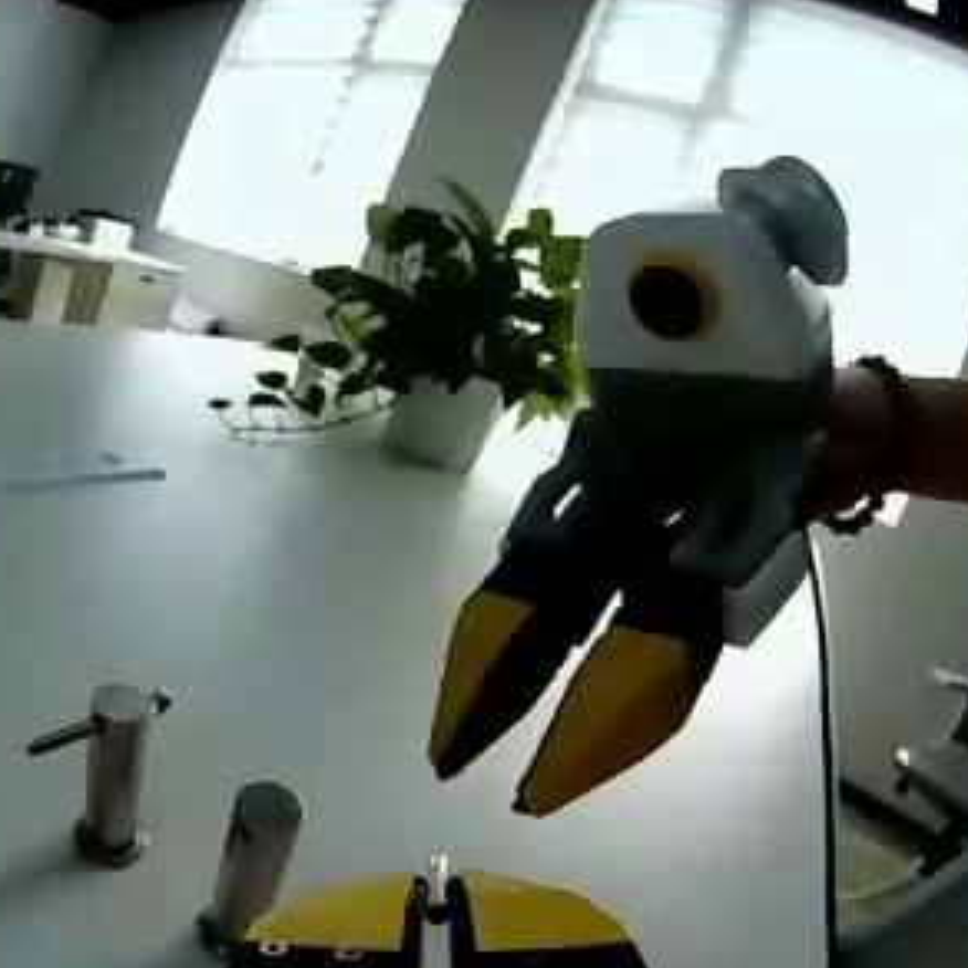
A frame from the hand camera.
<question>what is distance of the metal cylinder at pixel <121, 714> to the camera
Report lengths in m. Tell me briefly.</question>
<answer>Measured from the camera, the metal cylinder at pixel <121, 714> is 0.193 metres away.</answer>
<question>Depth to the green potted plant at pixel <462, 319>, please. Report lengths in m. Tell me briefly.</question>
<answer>The green potted plant at pixel <462, 319> has a depth from the camera of 0.790 metres.</answer>
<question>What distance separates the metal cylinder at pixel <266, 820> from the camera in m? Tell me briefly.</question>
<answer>The metal cylinder at pixel <266, 820> appears at a camera distance of 0.176 metres.</answer>
